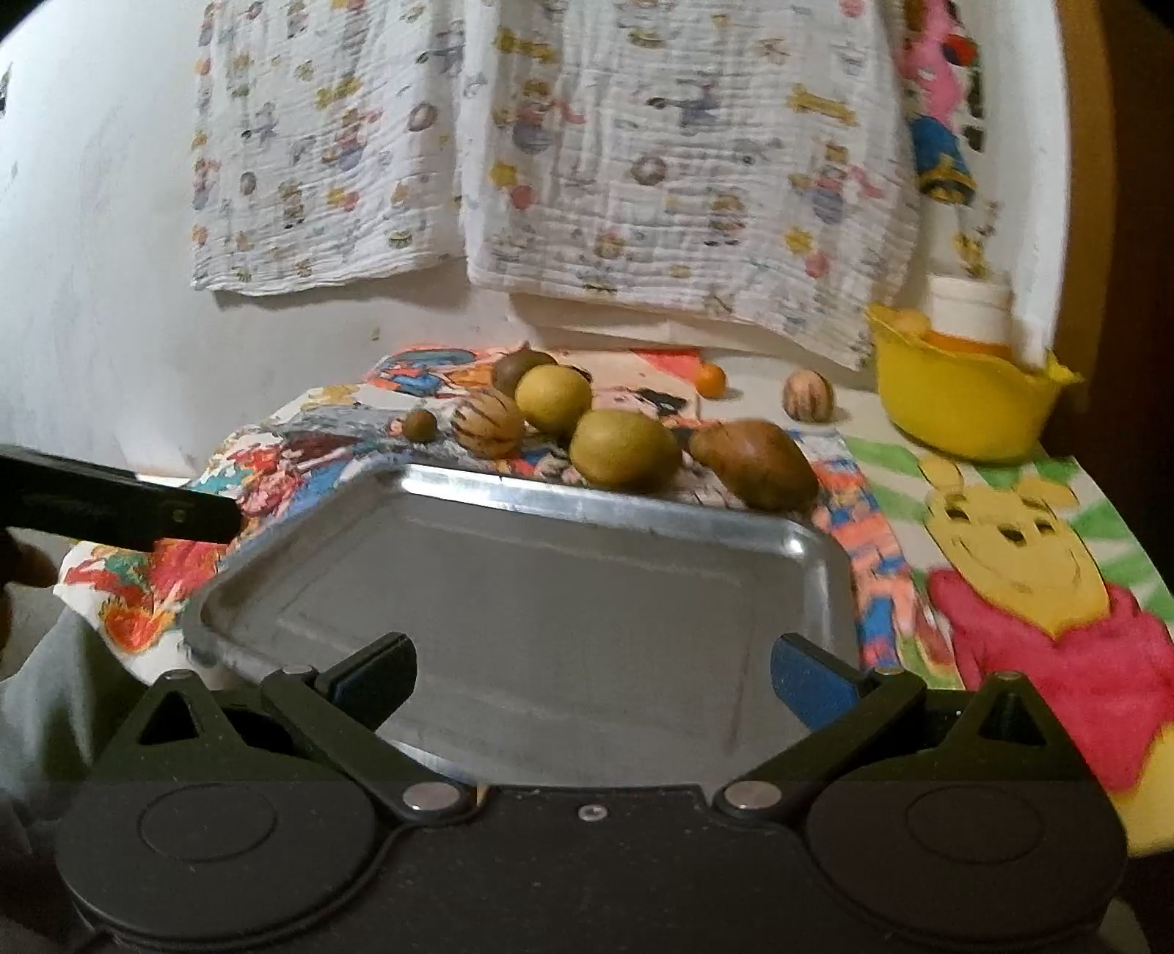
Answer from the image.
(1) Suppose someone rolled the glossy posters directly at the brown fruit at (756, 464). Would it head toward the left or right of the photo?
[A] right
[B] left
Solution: B
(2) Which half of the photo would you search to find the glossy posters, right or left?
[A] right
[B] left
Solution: A
